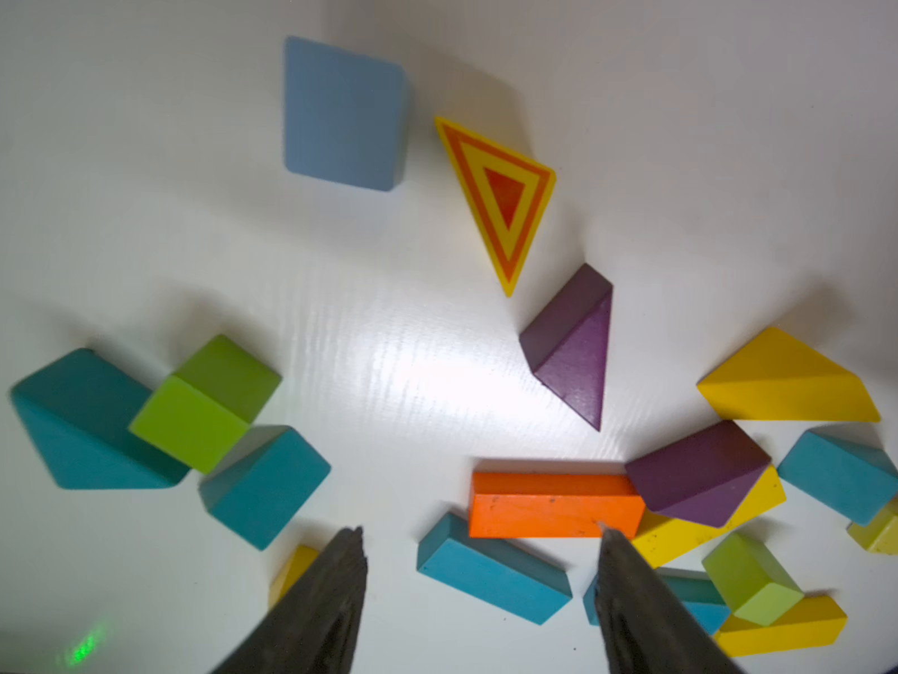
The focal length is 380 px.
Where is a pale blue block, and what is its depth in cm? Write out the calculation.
Pixel: (347, 113)
Endpoints: (284, 109), (407, 119)
Size in the image = √((407 - 284)² + (119 - 109)²) = 123 px
True size ≈ 3.2 cm
Depth = focal length · true size / size in the image = 380 · 3.2 / 123 = 9.9 cm
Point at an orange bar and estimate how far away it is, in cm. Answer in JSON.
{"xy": [557, 505], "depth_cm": 18.6}
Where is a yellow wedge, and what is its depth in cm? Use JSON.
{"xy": [498, 198], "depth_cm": 11.3}
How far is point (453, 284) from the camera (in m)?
0.150
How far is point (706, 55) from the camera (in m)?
0.127
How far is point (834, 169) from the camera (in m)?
0.146
